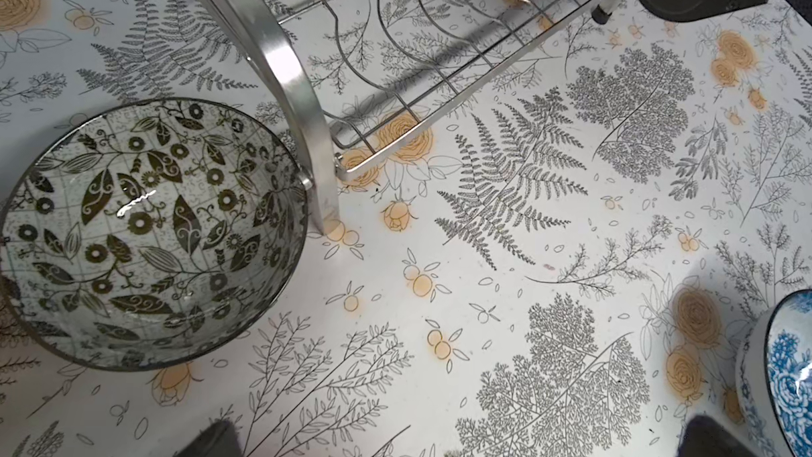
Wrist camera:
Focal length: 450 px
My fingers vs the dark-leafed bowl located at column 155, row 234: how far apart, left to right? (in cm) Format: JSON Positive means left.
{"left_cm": 16.1}
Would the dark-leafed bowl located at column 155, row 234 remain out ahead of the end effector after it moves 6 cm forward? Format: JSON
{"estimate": true}
